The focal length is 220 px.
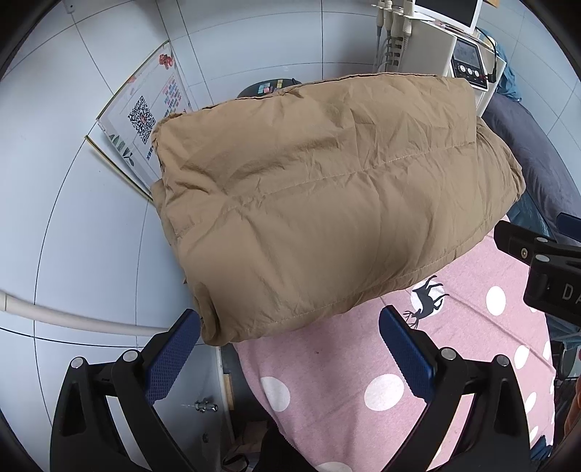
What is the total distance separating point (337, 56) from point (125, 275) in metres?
1.308

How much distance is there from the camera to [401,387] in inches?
10.39

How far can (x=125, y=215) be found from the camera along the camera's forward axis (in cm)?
47.8

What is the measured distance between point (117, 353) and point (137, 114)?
0.650 m

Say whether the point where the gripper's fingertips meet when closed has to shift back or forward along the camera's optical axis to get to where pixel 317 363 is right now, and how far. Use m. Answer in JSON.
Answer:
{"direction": "forward", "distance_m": 0.165}

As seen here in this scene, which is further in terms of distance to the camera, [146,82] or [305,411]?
[146,82]

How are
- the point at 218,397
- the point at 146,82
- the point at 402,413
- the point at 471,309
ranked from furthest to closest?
the point at 218,397 > the point at 146,82 > the point at 471,309 > the point at 402,413

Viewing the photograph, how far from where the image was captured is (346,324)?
0.317 meters

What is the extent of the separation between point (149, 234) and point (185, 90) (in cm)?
72.7

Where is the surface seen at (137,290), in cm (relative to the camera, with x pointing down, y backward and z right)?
(13.0, -49.8, -41.9)

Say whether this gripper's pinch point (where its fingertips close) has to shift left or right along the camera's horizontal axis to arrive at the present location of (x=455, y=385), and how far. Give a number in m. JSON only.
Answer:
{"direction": "right", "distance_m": 0.050}

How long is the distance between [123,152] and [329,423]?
0.736 meters

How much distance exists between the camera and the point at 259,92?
0.840m

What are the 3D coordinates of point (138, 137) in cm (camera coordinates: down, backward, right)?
(-31.1, -49.0, -44.9)

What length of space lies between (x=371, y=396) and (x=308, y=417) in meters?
0.101

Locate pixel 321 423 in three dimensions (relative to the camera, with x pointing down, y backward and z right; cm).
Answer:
(27.0, -25.0, 4.6)

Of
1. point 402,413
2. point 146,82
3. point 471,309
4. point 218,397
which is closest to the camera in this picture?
point 402,413

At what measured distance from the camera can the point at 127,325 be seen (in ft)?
1.379

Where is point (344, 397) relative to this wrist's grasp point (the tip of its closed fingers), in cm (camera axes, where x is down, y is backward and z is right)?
(19.5, -13.6, 8.1)

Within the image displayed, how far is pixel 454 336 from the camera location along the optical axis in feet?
1.001

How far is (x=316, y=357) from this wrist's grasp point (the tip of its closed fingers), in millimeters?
219

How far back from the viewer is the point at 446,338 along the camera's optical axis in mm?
306

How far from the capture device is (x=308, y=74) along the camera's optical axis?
937mm

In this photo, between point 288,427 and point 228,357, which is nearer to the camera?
point 288,427

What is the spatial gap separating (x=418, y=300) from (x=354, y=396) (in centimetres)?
20.1

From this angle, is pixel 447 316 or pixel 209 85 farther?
pixel 209 85

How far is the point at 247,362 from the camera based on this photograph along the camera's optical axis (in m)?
0.310
